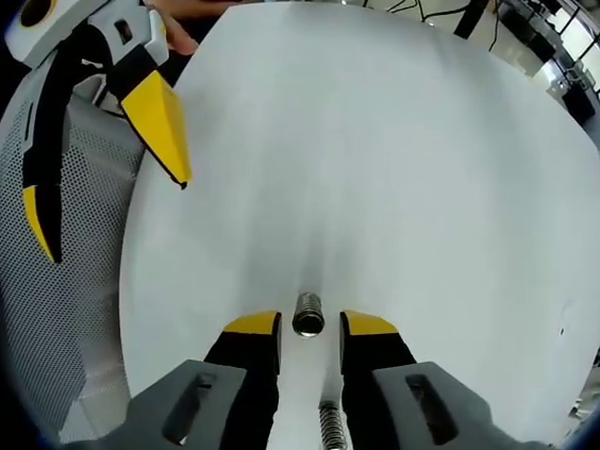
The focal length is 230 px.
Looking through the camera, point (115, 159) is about 162 millimeters away.
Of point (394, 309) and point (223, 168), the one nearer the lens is point (394, 309).
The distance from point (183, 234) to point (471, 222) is 251 millimeters.
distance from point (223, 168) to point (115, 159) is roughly 123 millimeters
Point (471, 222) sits 162 millimeters from the camera.
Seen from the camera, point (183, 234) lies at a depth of 168 millimeters.
